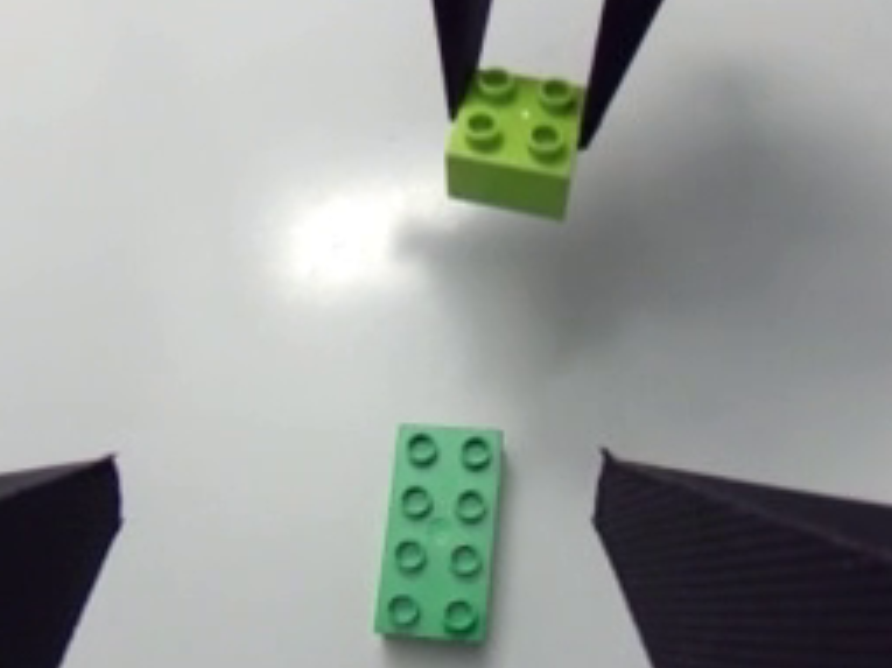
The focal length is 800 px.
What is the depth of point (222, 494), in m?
0.252
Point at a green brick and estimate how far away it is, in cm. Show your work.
Position in the image: (442, 536)
Endpoints: (386, 527), (494, 539)
Size in pixels = sqrt((494 - 386)^2 + (539 - 527)^2) = 109 px
True size ≈ 3.1 cm
Distance = focal length * true size / size in pixels = 800 * 3.1 / 109 = 22.8 cm
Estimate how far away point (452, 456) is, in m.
0.229
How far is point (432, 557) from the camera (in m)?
0.216
